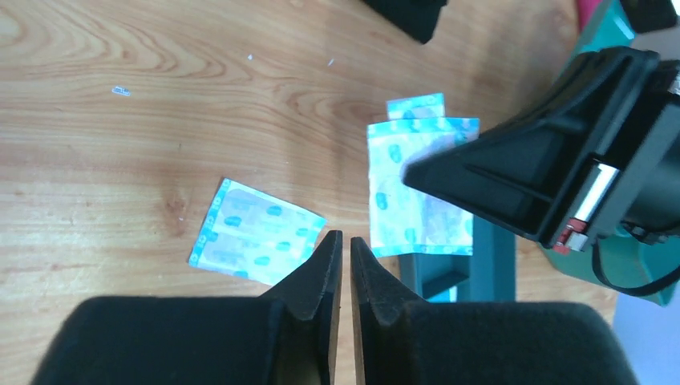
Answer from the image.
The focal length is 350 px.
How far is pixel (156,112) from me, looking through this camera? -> It's about 213 millimeters away.
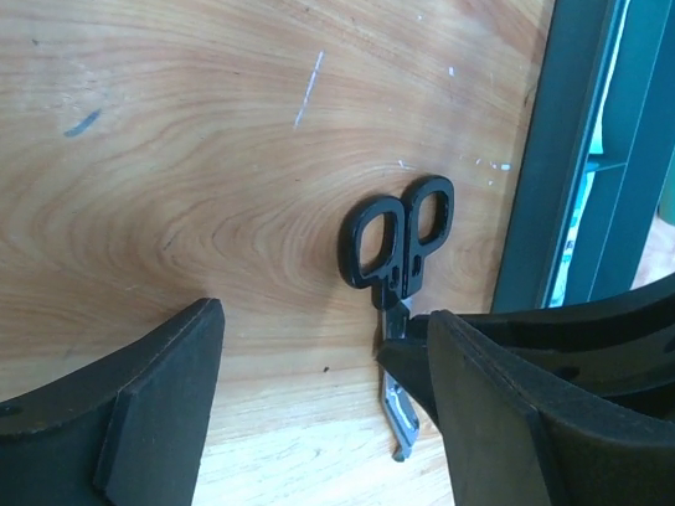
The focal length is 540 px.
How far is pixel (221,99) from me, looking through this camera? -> It's about 133 millimeters away.
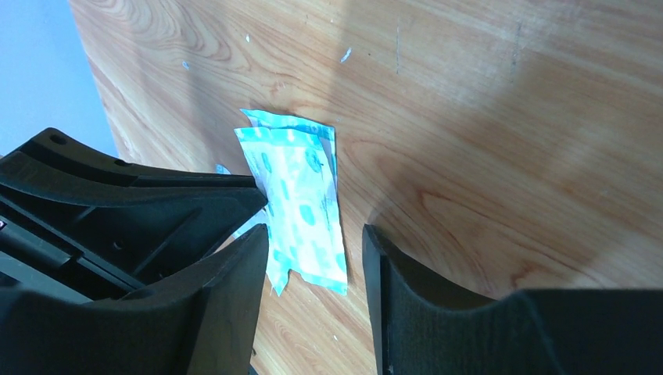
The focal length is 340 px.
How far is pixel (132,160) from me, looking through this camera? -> It's about 456 millimeters away.
